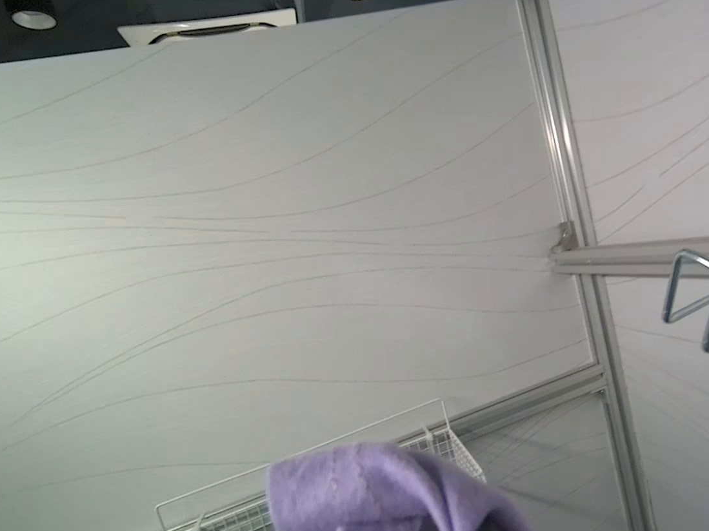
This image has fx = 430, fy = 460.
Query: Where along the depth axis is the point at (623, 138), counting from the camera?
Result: roughly 51.8 cm
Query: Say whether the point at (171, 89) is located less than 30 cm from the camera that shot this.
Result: no
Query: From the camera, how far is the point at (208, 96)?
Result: roughly 60.7 cm
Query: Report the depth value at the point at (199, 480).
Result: roughly 59.0 cm
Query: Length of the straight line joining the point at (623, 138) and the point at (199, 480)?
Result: roughly 68.4 cm
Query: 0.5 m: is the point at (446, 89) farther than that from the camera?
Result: yes
